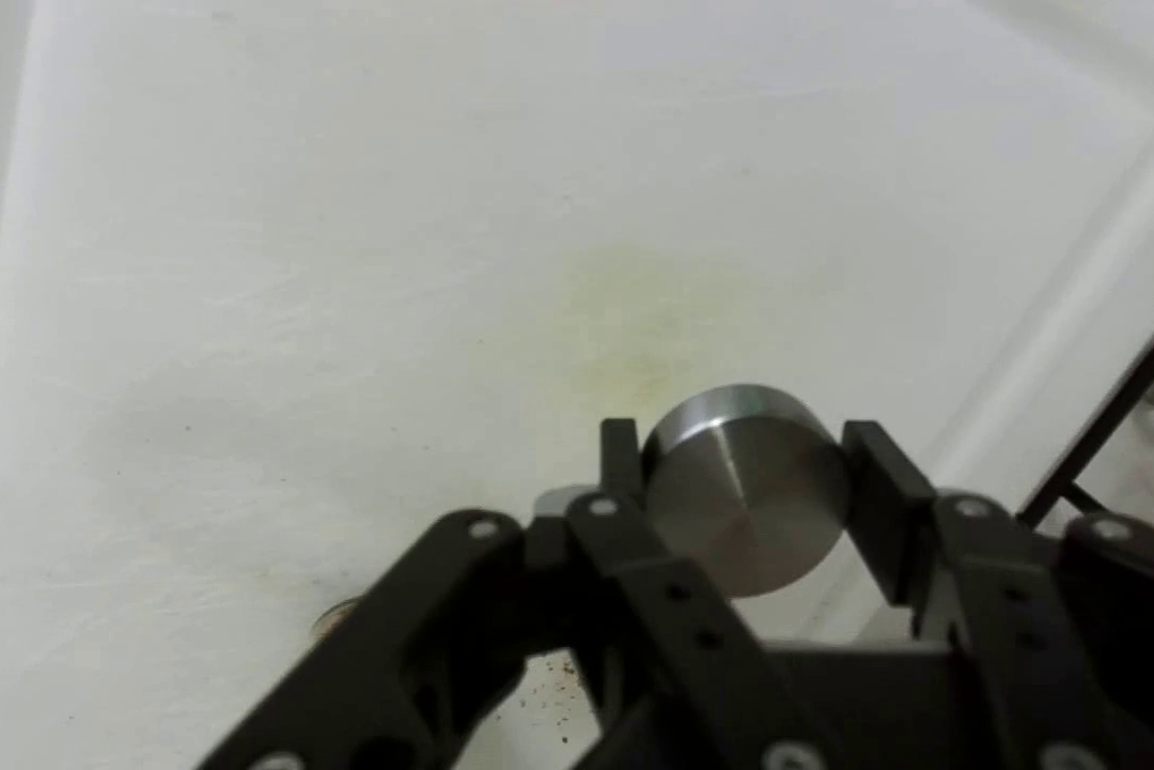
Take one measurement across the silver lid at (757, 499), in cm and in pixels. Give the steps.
Actual size ≈ 4.3 cm
Opposite edges: (678, 404), (814, 568)
Size in pixels = √((814 - 678)² + (568 - 404)²) = 213 px
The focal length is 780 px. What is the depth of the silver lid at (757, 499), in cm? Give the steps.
Distance from the camera = focal length × actual size / size in pixels = 780 × 4.3 / 213 = 15.7 cm
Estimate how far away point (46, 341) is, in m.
0.191
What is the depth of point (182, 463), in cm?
20.8
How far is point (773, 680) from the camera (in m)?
0.079
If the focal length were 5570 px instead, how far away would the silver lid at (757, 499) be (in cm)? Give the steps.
Distance from the camera = focal length × actual size / size in pixels = 5570 × 4.3 / 213 = 112.4 cm
